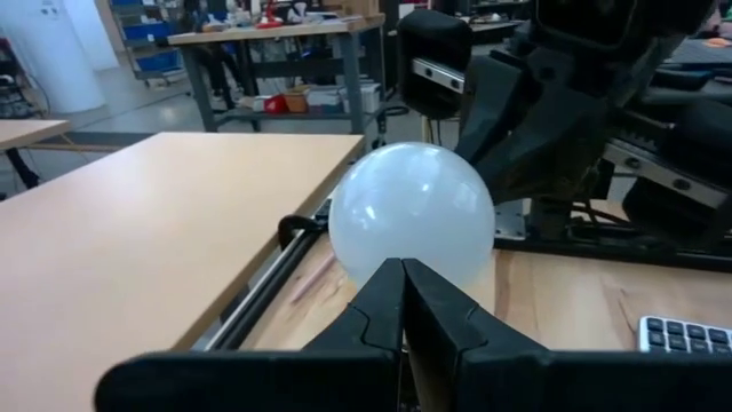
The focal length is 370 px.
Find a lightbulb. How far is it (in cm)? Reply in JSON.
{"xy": [413, 211], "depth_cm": 13.0}
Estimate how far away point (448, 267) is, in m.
0.130
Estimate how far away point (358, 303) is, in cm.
7.4
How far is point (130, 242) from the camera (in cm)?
65.8
